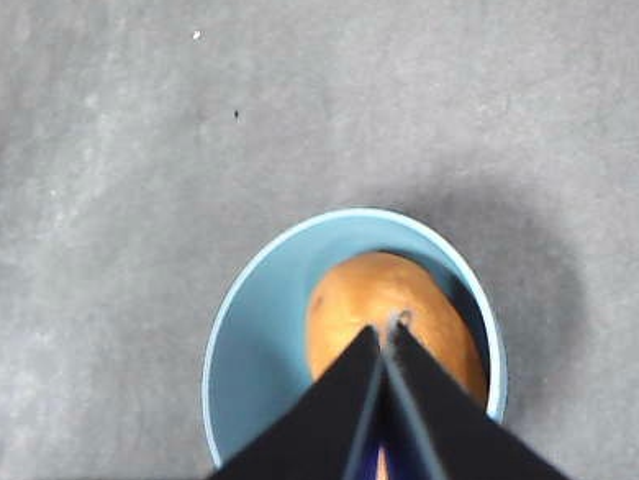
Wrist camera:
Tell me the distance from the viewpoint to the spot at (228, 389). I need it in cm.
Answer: It's about 29.8 centimetres away.
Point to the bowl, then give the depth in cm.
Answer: (254, 357), 31.0 centimetres
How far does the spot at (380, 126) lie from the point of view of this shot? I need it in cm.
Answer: It's 34.7 centimetres away.
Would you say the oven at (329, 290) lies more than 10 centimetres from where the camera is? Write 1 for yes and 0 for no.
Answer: There isn't an oven in this view.
